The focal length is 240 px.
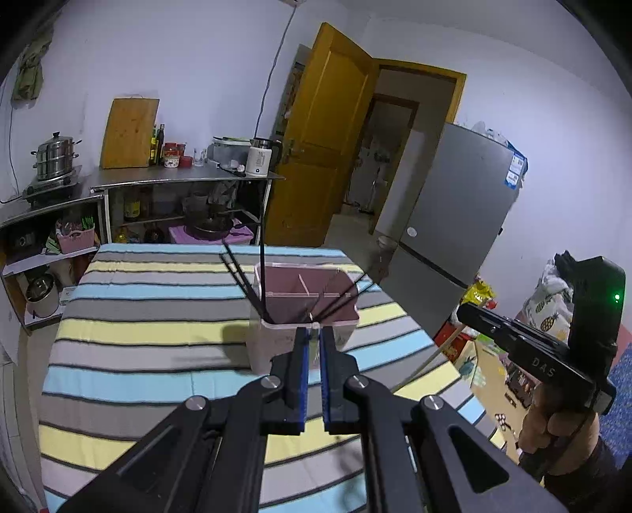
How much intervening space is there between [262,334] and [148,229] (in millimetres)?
1511

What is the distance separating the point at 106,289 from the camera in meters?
0.348

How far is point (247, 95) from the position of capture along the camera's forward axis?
1.370 m

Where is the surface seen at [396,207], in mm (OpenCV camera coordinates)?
(1112, -846, 3018)

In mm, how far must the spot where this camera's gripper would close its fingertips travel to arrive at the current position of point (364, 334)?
369

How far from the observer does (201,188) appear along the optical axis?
1.499 m

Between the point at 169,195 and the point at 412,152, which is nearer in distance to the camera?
the point at 169,195

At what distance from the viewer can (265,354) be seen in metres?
0.316

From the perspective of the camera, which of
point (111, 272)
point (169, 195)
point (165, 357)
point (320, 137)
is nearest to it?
point (165, 357)

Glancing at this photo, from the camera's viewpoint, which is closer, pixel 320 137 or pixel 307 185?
pixel 320 137

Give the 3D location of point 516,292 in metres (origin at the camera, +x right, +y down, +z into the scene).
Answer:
(1.454, 0.151, 1.275)

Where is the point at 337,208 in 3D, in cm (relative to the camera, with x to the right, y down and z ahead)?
(39.1, -95.8, 365.2)

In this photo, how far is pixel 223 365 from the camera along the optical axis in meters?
0.327

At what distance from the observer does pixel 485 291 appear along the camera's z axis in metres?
1.206

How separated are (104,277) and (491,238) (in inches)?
58.29

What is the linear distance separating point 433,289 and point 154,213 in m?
1.740

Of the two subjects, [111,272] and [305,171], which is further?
[305,171]

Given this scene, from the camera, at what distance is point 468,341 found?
3.593 feet

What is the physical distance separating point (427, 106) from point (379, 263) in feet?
7.003

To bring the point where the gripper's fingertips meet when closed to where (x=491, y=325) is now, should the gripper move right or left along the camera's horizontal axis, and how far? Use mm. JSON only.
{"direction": "right", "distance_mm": 143}

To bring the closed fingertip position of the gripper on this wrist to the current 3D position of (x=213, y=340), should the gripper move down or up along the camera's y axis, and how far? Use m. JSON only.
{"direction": "down", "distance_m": 0.077}

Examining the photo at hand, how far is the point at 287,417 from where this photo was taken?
0.063m

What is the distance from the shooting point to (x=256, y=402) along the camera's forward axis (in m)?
0.064

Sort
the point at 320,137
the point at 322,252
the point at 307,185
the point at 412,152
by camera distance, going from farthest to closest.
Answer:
the point at 412,152 → the point at 307,185 → the point at 320,137 → the point at 322,252

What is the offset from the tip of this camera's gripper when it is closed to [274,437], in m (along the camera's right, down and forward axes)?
(-0.049, 0.179, 0.127)

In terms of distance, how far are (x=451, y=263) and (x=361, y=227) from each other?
2379mm

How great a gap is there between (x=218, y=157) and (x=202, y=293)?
1.316 m
